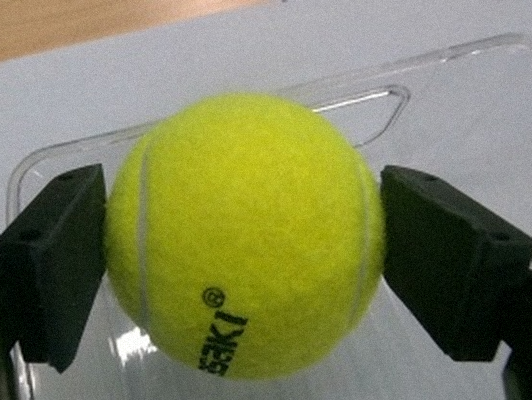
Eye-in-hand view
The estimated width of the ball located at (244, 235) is 6.5 centimetres.
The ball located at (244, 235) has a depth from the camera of 8.3 centimetres.
